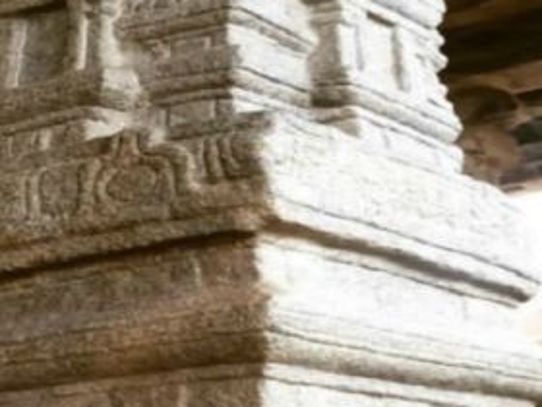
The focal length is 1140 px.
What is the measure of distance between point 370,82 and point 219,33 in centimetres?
33

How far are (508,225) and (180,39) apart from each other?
2.48 ft

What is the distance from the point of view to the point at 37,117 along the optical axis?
2.28 m

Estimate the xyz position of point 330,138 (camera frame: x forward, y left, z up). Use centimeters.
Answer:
(199, -10, 11)

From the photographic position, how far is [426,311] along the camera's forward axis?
6.99 feet

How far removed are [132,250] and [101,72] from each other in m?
0.44

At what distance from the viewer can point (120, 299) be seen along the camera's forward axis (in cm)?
195

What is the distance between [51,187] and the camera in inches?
81.3

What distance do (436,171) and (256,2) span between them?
477mm

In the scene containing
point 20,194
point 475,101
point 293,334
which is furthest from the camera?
point 475,101

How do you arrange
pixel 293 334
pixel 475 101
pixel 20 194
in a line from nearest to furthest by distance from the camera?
pixel 293 334, pixel 20 194, pixel 475 101

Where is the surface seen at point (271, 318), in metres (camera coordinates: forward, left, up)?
(1.72, 0.00, -0.17)

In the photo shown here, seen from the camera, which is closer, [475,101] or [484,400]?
[484,400]

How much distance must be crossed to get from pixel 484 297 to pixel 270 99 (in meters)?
0.59

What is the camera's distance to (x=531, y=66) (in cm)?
760

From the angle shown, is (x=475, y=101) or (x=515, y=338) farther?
(x=475, y=101)

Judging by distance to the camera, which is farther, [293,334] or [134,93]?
[134,93]

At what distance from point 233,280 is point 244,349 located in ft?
0.53

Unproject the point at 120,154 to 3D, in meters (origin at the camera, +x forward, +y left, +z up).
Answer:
(2.01, 0.27, 0.09)

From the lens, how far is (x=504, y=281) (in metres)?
2.32

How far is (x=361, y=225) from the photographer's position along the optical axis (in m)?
1.97

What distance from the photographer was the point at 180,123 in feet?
6.92

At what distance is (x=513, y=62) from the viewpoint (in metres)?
7.53
